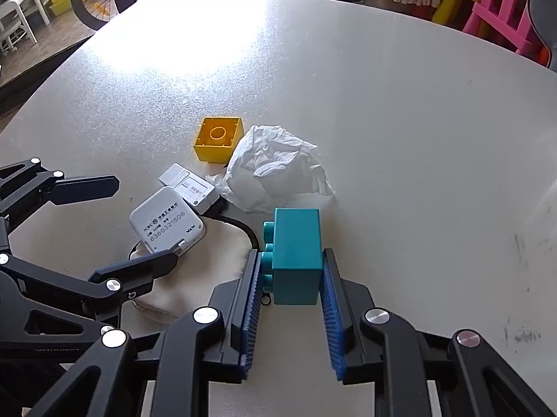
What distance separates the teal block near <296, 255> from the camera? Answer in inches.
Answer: 4
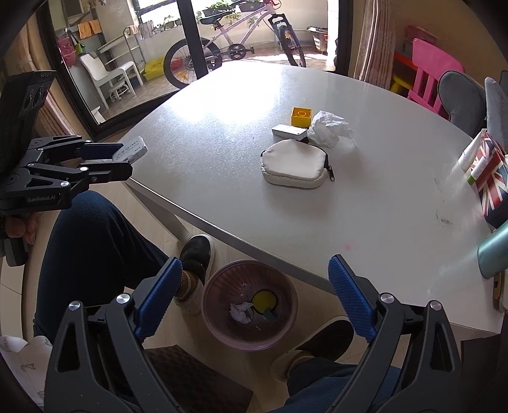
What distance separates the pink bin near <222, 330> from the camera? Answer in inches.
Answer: 15
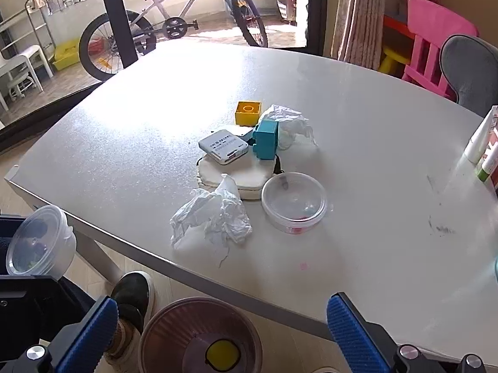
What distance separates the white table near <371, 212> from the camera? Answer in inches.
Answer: 9
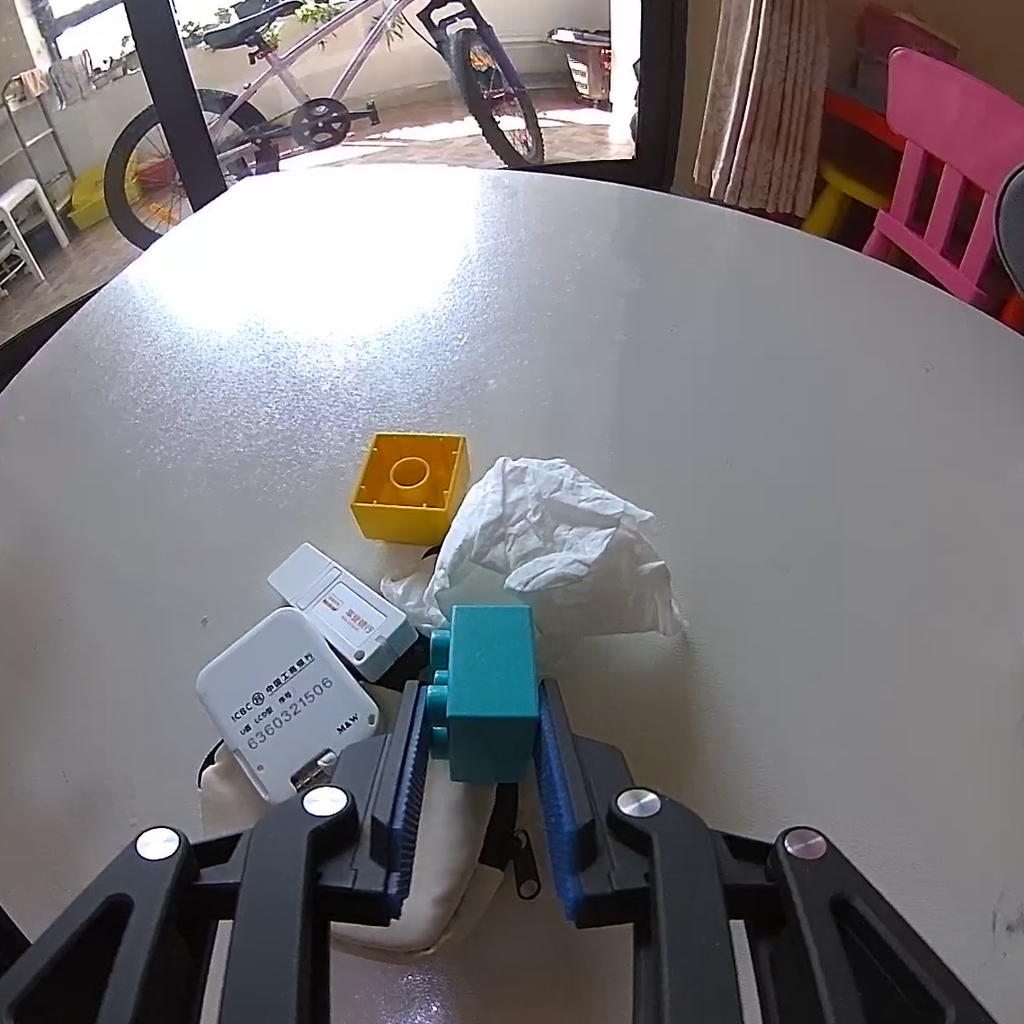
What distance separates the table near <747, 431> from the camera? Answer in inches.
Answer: 8
